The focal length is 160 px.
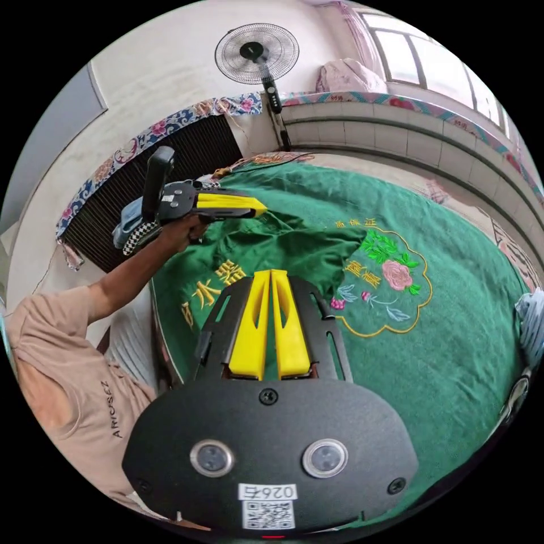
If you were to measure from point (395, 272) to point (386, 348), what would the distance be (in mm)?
179

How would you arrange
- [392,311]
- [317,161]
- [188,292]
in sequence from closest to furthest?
[392,311] < [188,292] < [317,161]

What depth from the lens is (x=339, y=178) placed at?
55.8 cm

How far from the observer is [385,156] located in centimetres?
91.7

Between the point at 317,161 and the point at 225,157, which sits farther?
the point at 225,157

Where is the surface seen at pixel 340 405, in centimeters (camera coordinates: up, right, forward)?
(-4.4, 2.3, 4.0)

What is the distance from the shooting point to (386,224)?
382mm

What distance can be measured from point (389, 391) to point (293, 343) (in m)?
0.288

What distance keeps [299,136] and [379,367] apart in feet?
6.603

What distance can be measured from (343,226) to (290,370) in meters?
0.458

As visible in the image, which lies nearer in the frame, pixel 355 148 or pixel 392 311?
pixel 392 311

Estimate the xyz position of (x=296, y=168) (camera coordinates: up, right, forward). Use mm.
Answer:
(555, 117, 705)

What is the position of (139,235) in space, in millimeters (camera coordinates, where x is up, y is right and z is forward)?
(209, -684, 621)

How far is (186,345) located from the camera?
0.350m

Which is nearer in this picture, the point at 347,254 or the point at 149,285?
the point at 347,254

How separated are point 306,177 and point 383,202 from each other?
0.362 m

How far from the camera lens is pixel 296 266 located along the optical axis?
13.95 inches

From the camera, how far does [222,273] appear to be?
394 mm

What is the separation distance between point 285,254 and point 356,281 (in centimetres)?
18.1

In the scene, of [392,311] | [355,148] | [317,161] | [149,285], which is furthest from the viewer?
[355,148]

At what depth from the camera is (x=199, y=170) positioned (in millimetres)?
1057

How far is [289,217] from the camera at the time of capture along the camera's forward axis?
1.623ft

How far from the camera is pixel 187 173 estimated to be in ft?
3.317
